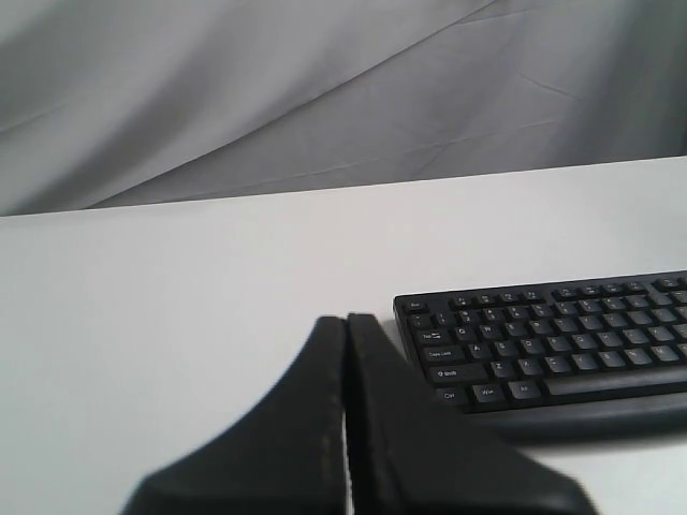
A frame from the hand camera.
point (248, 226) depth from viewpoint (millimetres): 581
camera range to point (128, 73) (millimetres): 817
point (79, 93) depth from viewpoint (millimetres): 814
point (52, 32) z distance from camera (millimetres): 755
